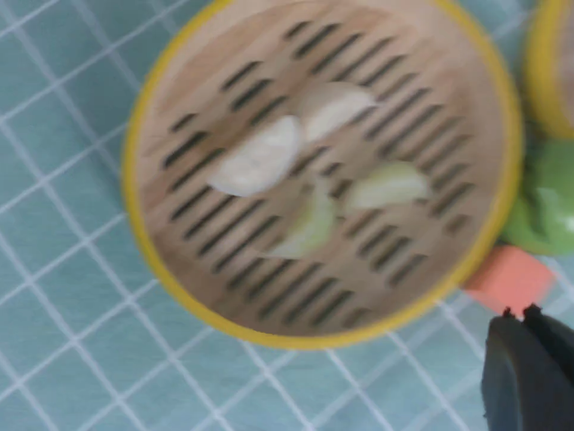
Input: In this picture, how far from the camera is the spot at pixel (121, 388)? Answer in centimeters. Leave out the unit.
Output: 34.1
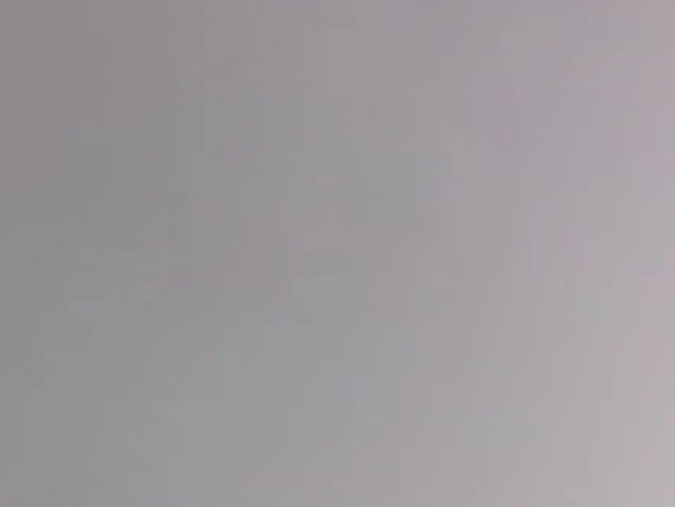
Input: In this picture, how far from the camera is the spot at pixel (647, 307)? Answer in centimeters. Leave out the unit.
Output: 51.9
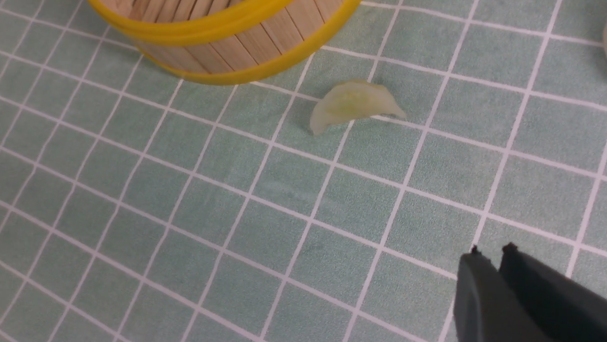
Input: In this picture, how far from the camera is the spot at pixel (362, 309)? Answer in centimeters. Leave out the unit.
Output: 26.1
